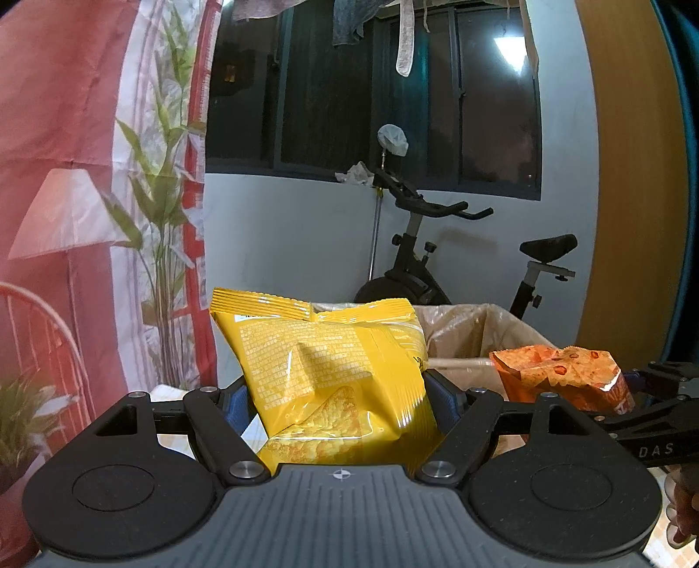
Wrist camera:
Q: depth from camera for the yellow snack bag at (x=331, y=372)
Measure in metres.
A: Around 0.121 m.
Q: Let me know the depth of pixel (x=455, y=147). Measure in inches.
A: Around 62.4 in.
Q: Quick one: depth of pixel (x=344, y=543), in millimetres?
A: Around 41 mm.
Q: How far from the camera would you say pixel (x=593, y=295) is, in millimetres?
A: Around 702 mm.
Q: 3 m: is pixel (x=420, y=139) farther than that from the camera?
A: No.
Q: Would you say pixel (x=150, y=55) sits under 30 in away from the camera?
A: Yes.
